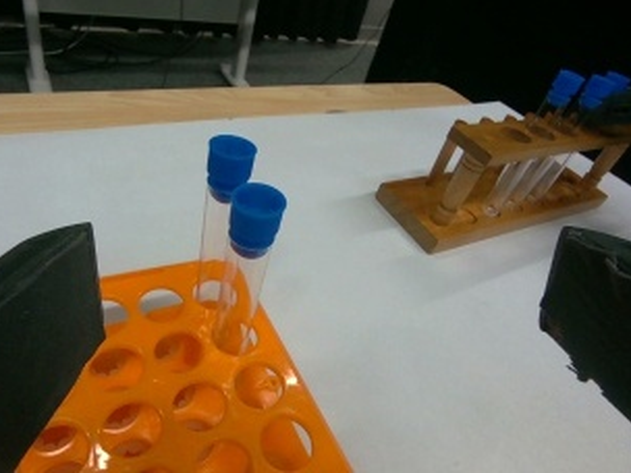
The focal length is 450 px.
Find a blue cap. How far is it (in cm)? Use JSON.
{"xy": [231, 148], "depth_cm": 15.2}
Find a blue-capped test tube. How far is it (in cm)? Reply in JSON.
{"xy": [258, 200], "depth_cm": 13.7}
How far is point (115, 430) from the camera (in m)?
0.145
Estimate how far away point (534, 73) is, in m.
1.036
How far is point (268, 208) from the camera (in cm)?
13.6
